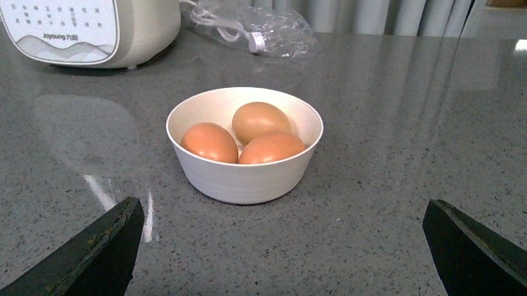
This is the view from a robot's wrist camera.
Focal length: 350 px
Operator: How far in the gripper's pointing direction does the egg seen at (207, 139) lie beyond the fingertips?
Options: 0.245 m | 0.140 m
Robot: 0.140 m
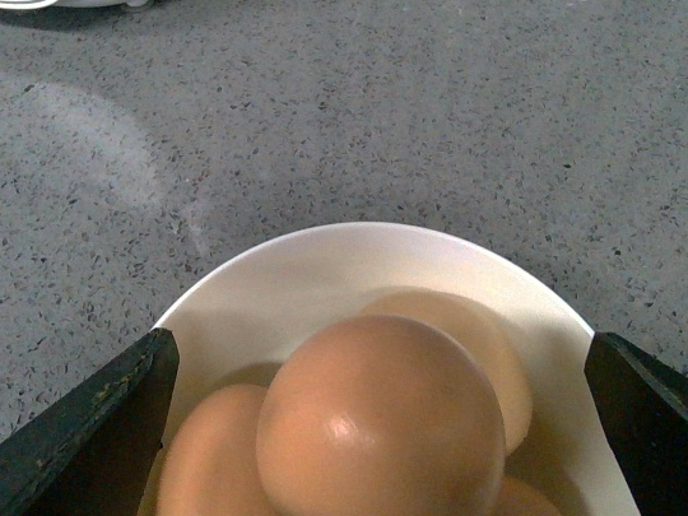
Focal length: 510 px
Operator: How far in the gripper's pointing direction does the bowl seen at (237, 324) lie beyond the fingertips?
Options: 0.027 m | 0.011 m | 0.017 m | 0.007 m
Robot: 0.027 m
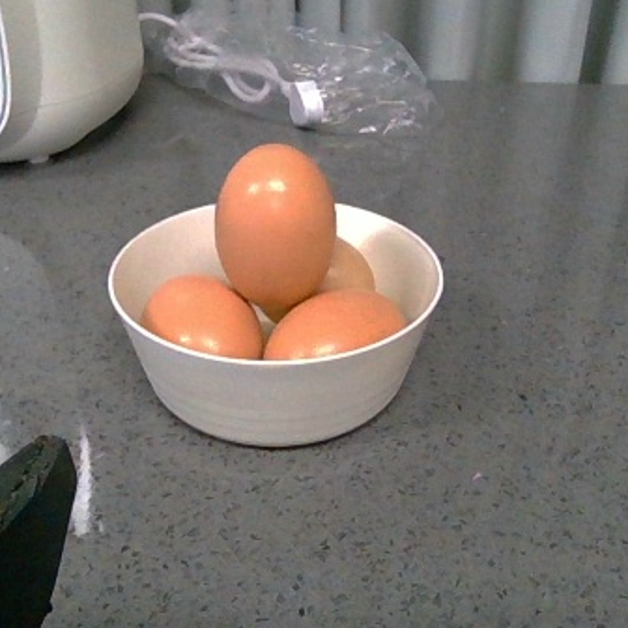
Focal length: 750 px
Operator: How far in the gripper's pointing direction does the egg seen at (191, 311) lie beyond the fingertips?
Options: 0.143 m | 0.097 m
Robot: 0.143 m
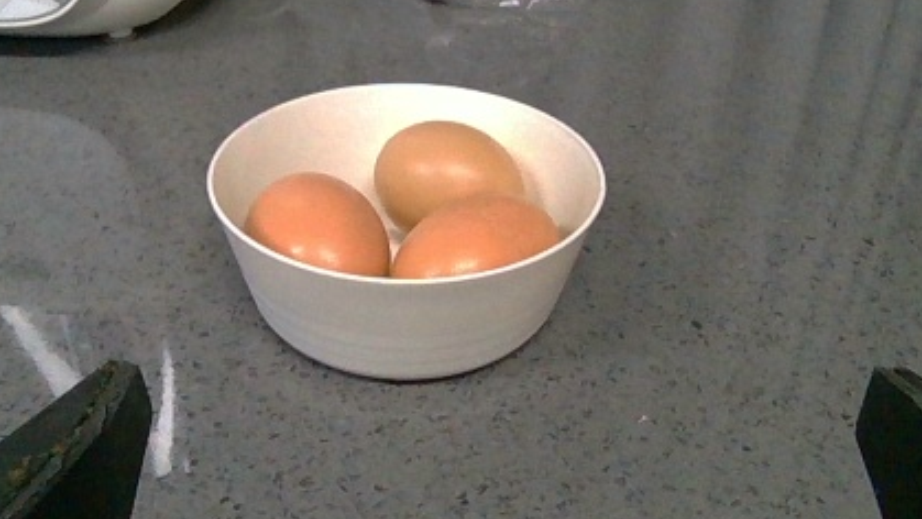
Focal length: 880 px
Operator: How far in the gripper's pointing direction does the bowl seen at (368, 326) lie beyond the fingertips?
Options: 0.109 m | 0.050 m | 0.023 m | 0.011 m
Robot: 0.109 m
